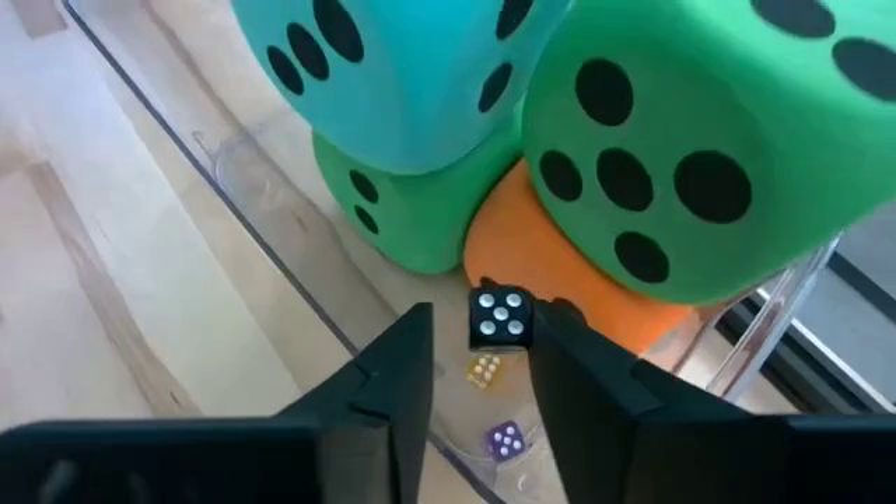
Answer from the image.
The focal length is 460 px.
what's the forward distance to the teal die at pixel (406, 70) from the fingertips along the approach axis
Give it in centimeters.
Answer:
Estimated 2.1 centimeters.
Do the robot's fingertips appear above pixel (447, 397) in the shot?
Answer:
Yes.
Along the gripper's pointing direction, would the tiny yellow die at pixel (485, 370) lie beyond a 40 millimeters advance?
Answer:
yes
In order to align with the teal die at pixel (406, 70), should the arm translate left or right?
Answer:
left
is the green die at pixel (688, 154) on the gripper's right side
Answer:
yes
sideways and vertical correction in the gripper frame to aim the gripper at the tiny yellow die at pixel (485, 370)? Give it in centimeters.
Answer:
In the gripper's frame, pointing the fingers straight at the tiny yellow die at pixel (485, 370) calls for a shift of 0.9 centimeters right and 7.2 centimeters down.
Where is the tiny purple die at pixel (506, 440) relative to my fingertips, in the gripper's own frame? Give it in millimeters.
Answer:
Go 17 millimeters right, 93 millimeters down and 63 millimeters forward.
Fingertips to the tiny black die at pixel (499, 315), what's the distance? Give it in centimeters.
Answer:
0.4 centimeters.
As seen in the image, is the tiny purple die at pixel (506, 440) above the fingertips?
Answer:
No.
